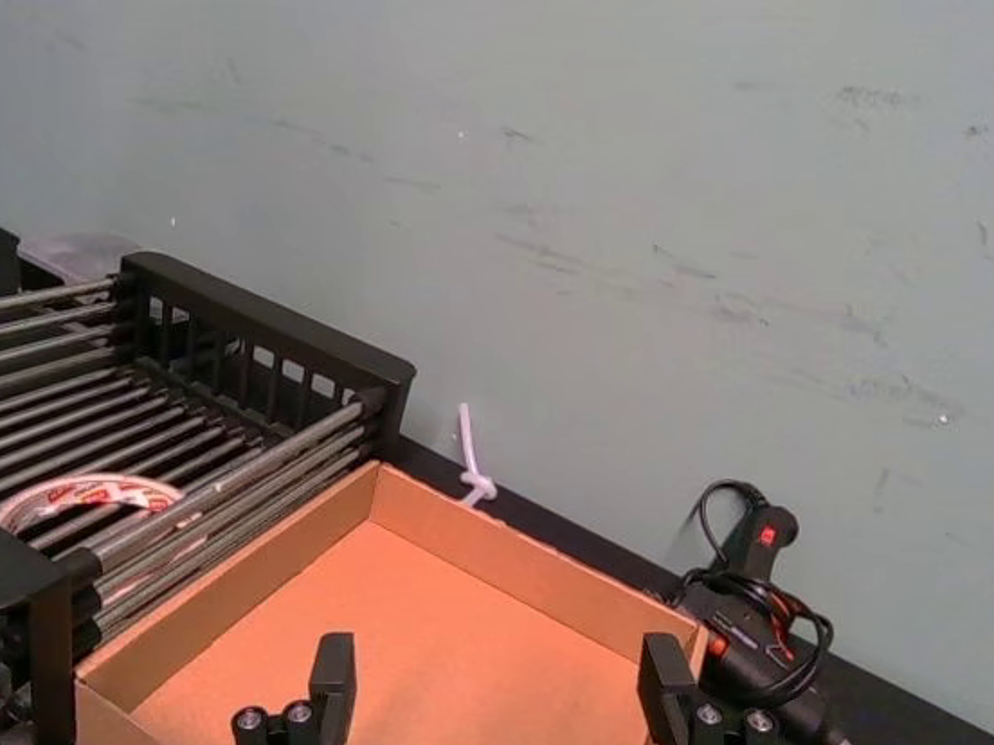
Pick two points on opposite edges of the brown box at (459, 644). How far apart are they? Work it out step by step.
True size ~ 27.4 cm
Edges: (77, 684), (691, 621)
Size in the image = sqrt((691 - 77)**2 + (684 - 621)**2) = 617 px
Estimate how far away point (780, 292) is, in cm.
38.6
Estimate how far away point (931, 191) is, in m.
0.341
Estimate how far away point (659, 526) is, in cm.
46.2
